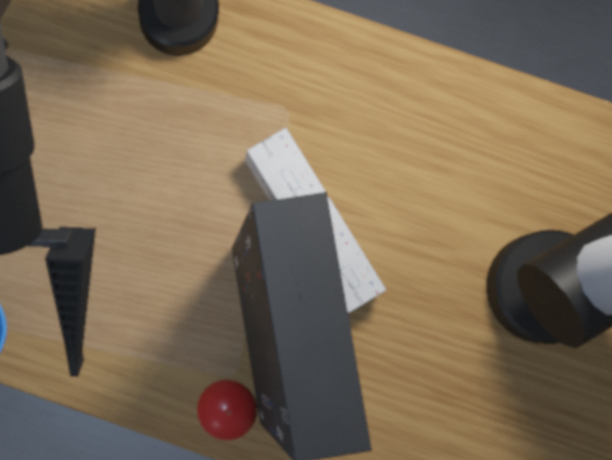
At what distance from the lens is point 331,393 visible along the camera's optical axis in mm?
562

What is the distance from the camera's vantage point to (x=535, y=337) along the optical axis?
84.1cm

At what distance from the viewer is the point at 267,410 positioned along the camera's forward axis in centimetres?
70.7

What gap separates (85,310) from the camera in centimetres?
55.0

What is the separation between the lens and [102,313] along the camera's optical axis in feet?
2.659

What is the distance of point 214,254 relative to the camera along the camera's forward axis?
0.837m

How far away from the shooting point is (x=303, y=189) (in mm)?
819

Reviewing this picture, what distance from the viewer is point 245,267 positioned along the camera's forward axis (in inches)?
27.92

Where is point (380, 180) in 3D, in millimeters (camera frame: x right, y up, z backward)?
(76, 52, -875)

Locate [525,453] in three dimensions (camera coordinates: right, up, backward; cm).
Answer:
(22.5, -23.4, -85.7)
